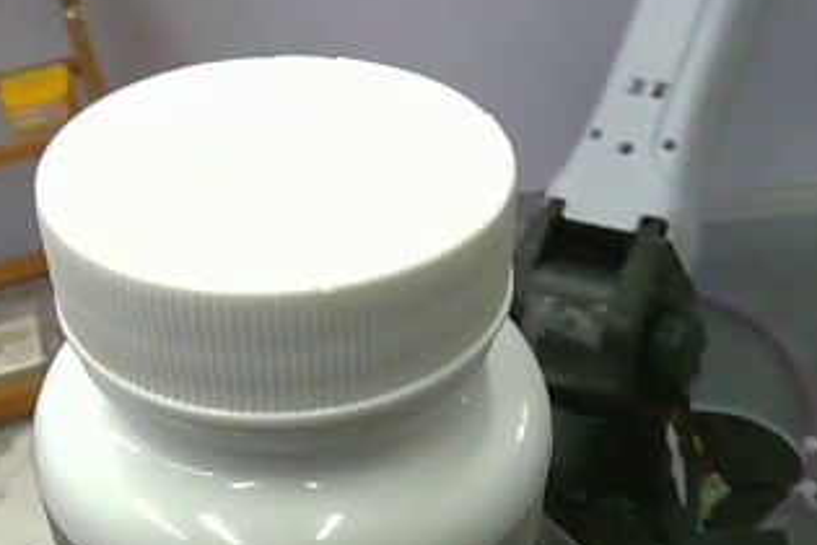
The estimated distance from the white pill bottle near (291, 419) to the cap near (281, 232) is 1.3 cm.
The width of the cap near (281, 232) is 3.5 cm.
The camera is separated from the cap near (281, 232) by 7.3 cm.
